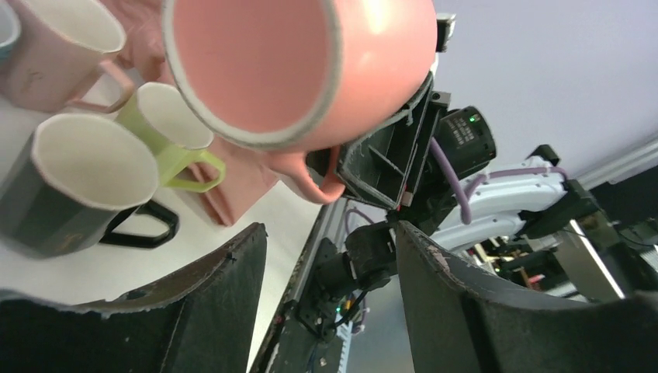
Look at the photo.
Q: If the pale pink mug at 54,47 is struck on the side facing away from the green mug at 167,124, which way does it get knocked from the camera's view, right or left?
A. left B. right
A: B
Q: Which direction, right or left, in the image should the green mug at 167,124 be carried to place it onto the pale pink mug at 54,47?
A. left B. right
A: A
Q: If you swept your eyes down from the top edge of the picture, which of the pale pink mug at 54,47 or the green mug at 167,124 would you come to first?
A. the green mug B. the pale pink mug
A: B
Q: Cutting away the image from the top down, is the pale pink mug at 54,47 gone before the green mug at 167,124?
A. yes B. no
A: A
